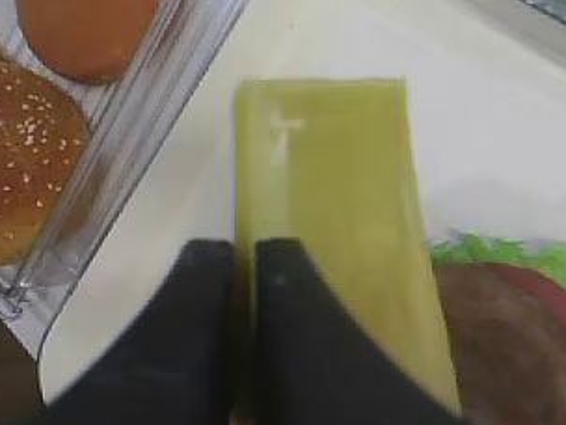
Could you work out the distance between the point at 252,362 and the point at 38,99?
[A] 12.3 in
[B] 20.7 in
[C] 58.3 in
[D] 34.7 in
[A]
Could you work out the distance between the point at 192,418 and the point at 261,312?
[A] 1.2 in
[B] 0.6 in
[A]
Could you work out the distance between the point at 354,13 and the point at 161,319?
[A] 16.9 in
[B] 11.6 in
[B]
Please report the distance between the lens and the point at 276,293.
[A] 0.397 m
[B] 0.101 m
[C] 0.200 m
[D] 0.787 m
[B]
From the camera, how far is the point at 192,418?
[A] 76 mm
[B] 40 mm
[A]
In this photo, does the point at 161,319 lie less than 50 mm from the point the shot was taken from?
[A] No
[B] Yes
[A]
